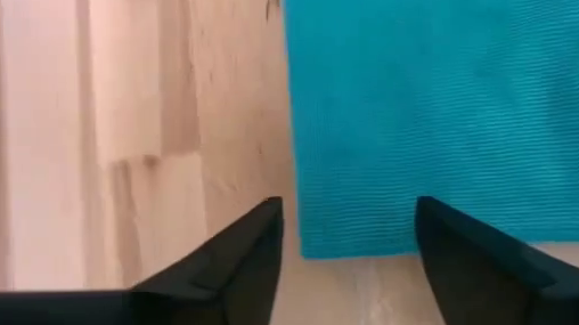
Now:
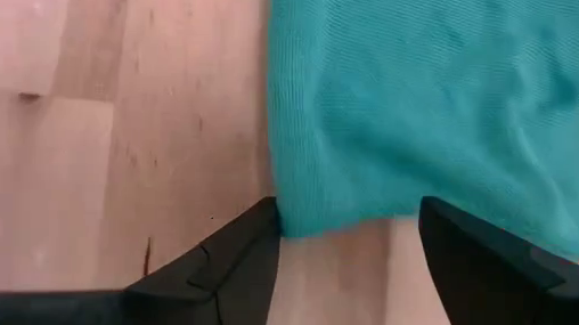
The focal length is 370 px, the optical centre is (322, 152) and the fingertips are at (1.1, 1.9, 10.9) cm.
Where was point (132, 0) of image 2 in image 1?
[197, 69]
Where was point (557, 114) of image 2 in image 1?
out of view
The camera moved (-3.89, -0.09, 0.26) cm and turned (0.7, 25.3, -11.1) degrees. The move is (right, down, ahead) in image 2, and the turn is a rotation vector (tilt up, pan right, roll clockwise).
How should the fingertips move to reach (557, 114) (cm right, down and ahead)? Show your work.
In image 1: out of view, so can't triangulate
Depth by eye ≈ 13.2 cm
Right of the camera = (x - centre x) * depth / focal length = (557 - 322) * 13.2 / 370 = 8.4 cm
Down from the camera = (y - centre y) * depth / focal length = (114 - 152) * 13.2 / 370 = -1.4 cm
From the fingertips = (right, down, depth) - fingertips = (8.4, -1.4, 13.2) - (1.1, 1.9, 10.9) = (7.3, -3.3, 2.3) cm
Between the fingers? no
